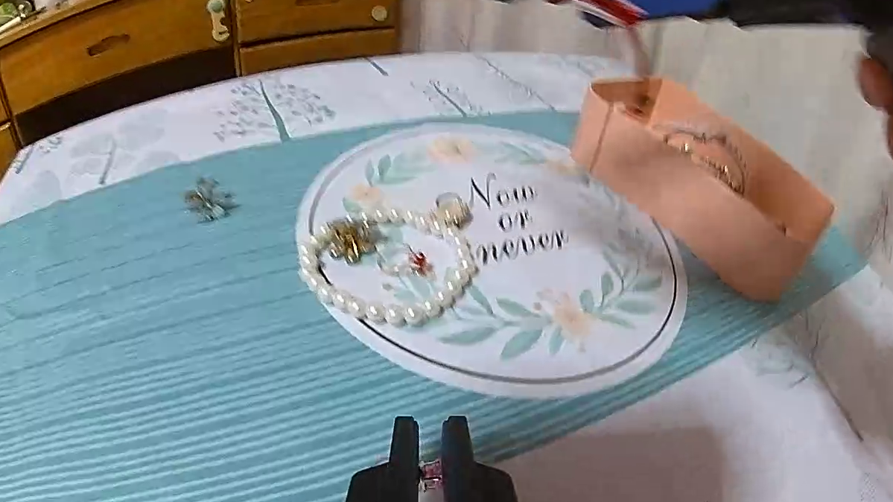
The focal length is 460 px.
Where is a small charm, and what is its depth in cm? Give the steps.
Location: (354, 239)
Edges: (331, 240), (375, 244)
Size in the image = sqrt((375 - 331)^2 + (244 - 240)^2) = 44 px
Real size: about 2.1 cm
Depth = focal length * real size / size in the image = 460 * 2.1 / 44 = 22.0 cm
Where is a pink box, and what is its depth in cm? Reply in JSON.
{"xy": [756, 236], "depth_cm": 18.8}
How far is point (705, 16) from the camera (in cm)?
11.8
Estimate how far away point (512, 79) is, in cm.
36.6
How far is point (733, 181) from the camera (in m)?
0.29
